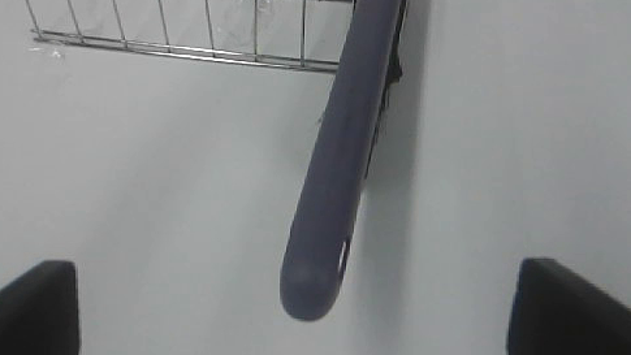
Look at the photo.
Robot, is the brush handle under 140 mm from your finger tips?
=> nope
